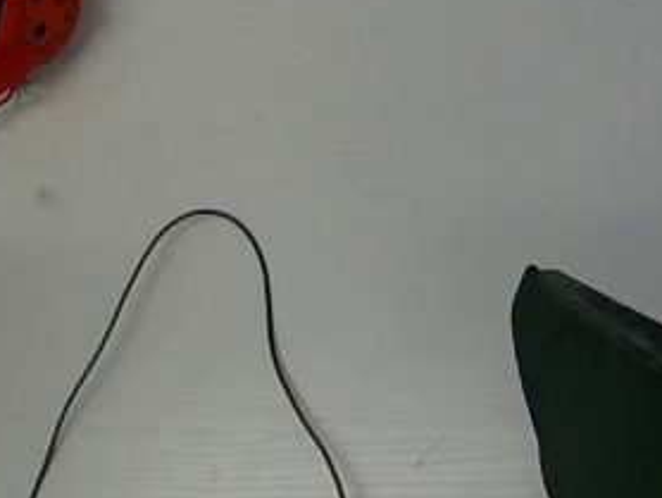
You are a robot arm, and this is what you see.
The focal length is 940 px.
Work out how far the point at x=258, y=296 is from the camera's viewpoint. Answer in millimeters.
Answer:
It's 506 millimeters away.
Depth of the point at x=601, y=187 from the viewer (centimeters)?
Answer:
Roughly 48.1 centimeters.
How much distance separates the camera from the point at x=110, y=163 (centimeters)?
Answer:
Its depth is about 55.8 centimeters.
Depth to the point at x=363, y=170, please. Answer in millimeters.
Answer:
Maybe 516 millimeters.
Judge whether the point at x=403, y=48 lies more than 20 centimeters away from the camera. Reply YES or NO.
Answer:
YES
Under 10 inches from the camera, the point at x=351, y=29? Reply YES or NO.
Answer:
NO
